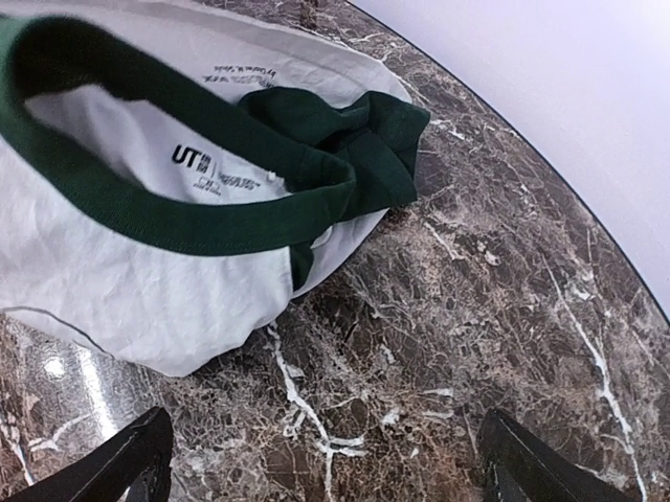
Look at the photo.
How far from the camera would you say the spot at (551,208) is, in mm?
333 mm

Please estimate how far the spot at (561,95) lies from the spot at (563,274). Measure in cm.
21.7 cm

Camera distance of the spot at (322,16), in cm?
50.5 cm

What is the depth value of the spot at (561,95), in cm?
33.4 cm

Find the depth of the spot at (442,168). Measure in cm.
34.5 cm

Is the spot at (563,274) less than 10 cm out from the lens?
no

